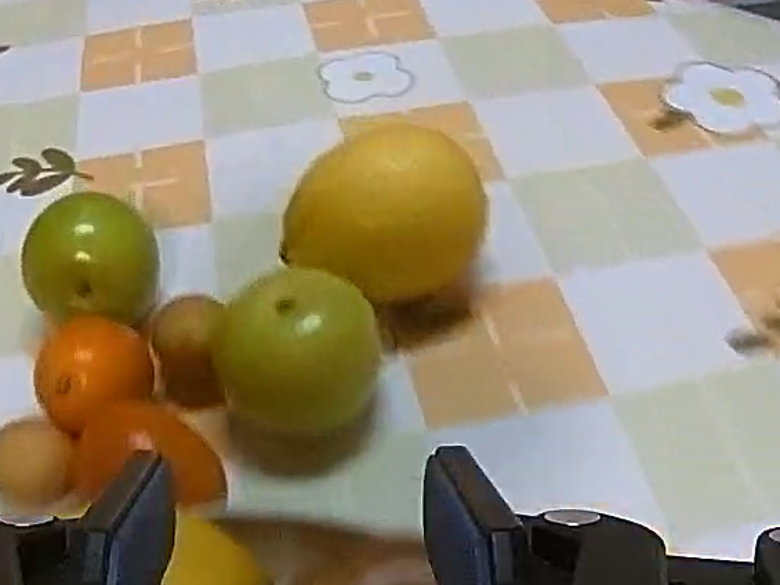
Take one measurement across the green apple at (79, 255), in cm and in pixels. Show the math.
True size ≈ 4.5 cm
Endpoints: (21, 252), (159, 260)
Size in the image = √((159 − 21)² + (260 − 252)²) = 138 px
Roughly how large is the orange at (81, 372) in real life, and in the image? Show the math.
True size ≈ 3.6 cm
Endpoints: (36, 396), (145, 339)
Size in the image = √((145 − 36)² + (396 − 339)²) = 123 px
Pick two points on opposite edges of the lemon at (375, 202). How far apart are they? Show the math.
True size ≈ 5.7 cm
Endpoints: (307, 172), (478, 249)
Size in the image = √((478 − 307)² + (249 − 172)²) = 188 px
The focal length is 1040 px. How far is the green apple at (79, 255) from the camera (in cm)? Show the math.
Depth = focal length × true size / size in the image = 1040 × 4.5 / 138 = 33.9 cm
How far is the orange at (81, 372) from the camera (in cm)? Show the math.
Depth = focal length × true size / size in the image = 1040 × 3.6 / 123 = 30.4 cm
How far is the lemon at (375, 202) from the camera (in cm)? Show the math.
Depth = focal length × true size / size in the image = 1040 × 5.7 / 188 = 31.5 cm
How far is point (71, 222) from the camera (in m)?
0.321
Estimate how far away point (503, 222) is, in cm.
35.8
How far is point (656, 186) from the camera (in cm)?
36.1
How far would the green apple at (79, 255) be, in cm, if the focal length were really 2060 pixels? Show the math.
Depth = focal length × true size / size in the image = 2060 × 4.5 / 138 = 67.2 cm
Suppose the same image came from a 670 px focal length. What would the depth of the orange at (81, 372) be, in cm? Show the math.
Depth = focal length × true size / size in the image = 670 × 3.6 / 123 = 19.6 cm
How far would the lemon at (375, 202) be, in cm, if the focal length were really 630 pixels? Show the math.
Depth = focal length × true size / size in the image = 630 × 5.7 / 188 = 19.1 cm
